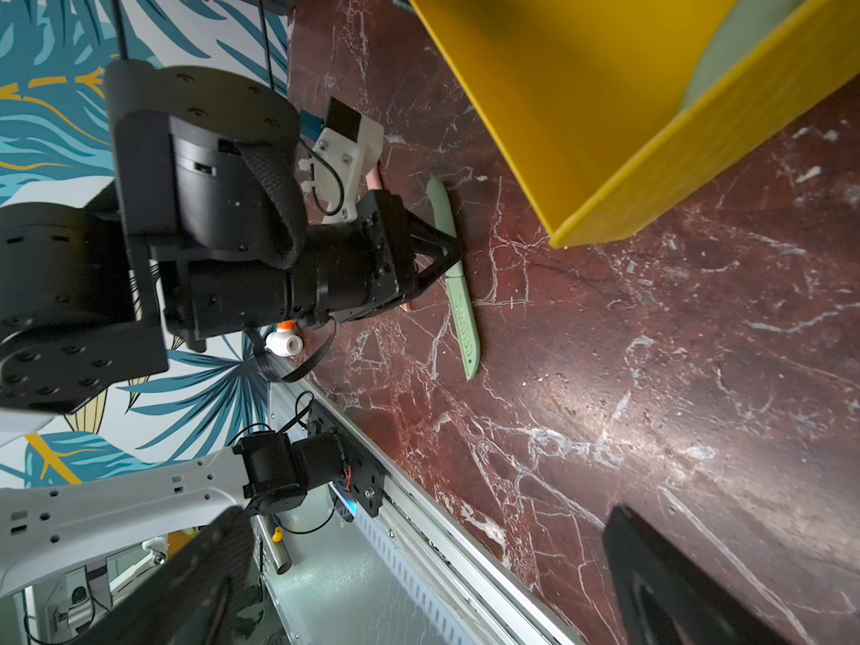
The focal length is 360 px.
The fingertips would draw even with the pale green fruit knife after a forward move of 23 cm.
The side-to-side move that centers the gripper on the pale green fruit knife is 3 cm to the right.
